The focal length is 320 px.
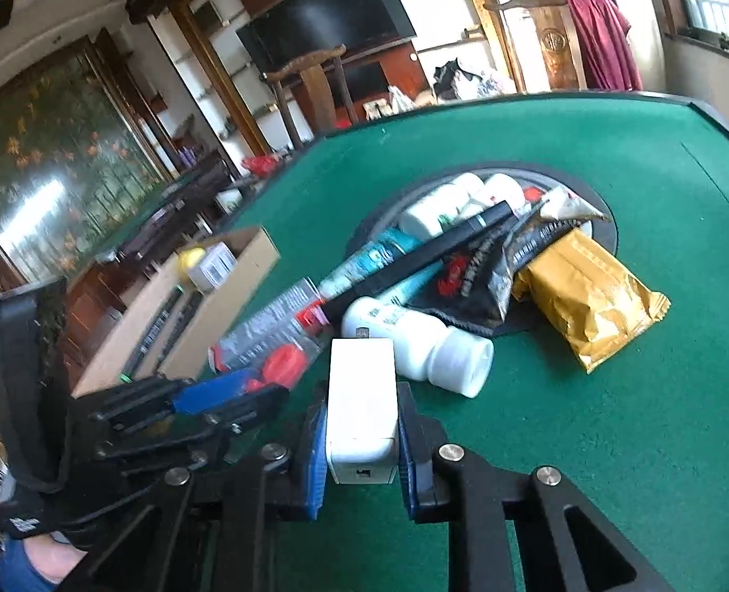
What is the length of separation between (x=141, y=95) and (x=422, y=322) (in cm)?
388.8

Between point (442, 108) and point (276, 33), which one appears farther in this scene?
point (276, 33)

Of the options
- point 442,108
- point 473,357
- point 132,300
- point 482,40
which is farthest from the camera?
point 132,300

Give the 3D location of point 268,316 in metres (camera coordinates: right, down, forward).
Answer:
(-0.069, 0.015, 0.227)

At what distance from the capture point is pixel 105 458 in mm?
94

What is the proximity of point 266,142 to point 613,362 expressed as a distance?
3.147 m

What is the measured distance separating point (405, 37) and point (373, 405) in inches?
88.19

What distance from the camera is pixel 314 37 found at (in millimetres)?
1711

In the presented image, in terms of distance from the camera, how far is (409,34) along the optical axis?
1.542 m

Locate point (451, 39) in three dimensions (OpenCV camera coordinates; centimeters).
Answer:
(56.5, -166.4, 155.3)

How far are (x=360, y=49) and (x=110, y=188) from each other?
2.536 m

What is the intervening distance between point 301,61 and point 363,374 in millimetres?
1137

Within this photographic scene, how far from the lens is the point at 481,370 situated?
15.0 cm

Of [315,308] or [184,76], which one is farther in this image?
[184,76]

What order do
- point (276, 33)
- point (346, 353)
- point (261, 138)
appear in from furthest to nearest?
point (261, 138)
point (276, 33)
point (346, 353)

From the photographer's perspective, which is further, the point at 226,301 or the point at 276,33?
the point at 276,33

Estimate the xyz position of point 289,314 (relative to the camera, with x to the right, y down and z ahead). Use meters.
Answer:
(-0.051, 0.013, 0.220)

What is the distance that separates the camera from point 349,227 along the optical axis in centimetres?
33.2

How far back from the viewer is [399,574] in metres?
0.102

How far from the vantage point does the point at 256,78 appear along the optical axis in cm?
220.4

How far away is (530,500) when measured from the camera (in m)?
0.059

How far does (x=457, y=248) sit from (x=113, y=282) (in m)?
3.021

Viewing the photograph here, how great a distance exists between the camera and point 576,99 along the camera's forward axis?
39.7 centimetres
